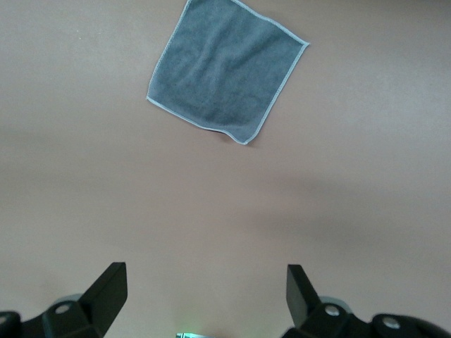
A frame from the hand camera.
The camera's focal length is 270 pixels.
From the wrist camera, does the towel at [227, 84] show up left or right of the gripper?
right
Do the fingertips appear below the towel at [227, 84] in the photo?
yes
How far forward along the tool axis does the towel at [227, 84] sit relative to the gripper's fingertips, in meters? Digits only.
0.38
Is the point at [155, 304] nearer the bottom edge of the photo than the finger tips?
yes
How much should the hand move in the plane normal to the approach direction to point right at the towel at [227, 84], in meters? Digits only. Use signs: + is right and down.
(0.01, -0.18)
